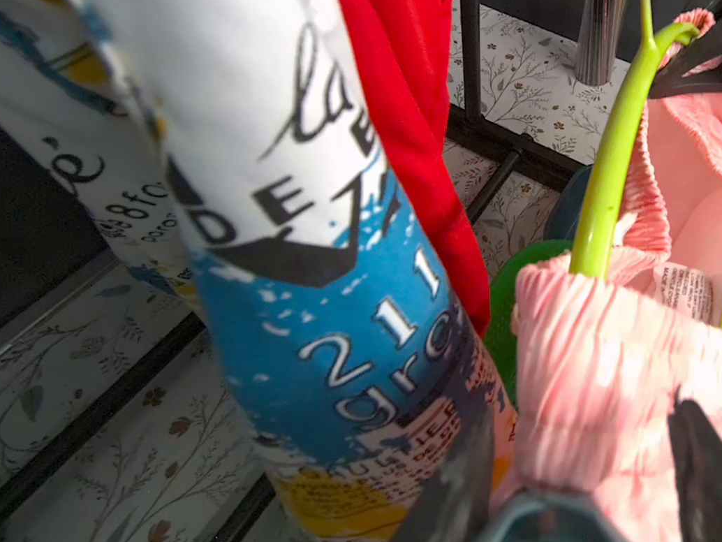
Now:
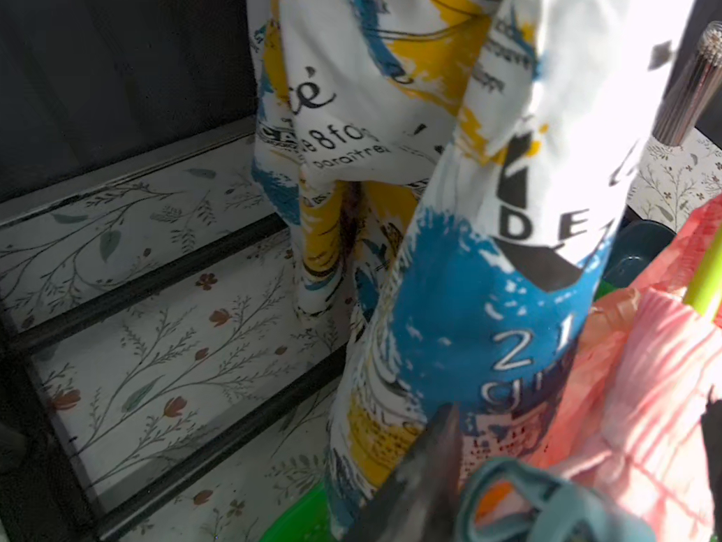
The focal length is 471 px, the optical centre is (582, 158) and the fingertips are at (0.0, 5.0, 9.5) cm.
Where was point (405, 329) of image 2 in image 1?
[228, 381]
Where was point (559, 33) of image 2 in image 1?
out of view
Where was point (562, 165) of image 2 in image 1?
[202, 136]
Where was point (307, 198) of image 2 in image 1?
[172, 277]
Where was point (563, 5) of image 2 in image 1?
out of view
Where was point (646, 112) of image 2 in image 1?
[283, 38]
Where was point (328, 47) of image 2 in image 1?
[35, 106]
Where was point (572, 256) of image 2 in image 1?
[319, 237]
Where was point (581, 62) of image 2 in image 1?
out of view
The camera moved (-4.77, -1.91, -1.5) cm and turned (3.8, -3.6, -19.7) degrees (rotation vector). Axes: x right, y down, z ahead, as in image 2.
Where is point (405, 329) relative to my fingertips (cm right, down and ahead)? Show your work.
Match in image 1: (228, 381)
Lens distortion: small
With the camera's turn undone = (228, 381) rotated by (-3.8, 3.6, 19.7) degrees = (207, 282)
Parallax in x = 207 - 405 = -198 px
Pixels from centre = 207 - 582 = -375 px
Depth = (focal length * move right - pixels from centre * move ahead) / parallax = (471 * (-4.77) - (-375) * (-1.5)) / (-198) = (-2246.67 - 562.5) / (-198) = -2809.17 / (-198) = 14.2 cm
Right of the camera ≈ -5.3 cm
Down from the camera ≈ 4.8 cm
From the fingertips = (right, down, depth) - fingertips = (-5.3, 4.8, 14.2) - (0.0, 5.0, 9.5) = (-5.3, -0.2, 4.7) cm
If I closed now, would that point be between the fingertips? no
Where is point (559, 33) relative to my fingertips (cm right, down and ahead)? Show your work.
Match in image 1: out of view, so can't triangulate
Estimated depth ≈ 8.3 cm
Right of the camera = (x - centre x) * depth / focal length = (559 - 582) * 8.3 / 471 = -0.4 cm
Down from the camera = (y - centre y) * depth / focal length = (33 - 158) * 8.3 / 471 = -2.2 cm
From the fingertips = (right, down, depth) - fingertips = (-0.4, -2.2, 8.3) - (0.0, 5.0, 9.5) = (-0.4, -7.2, -1.2) cm
If I closed now, would that point be between the fingertips? no
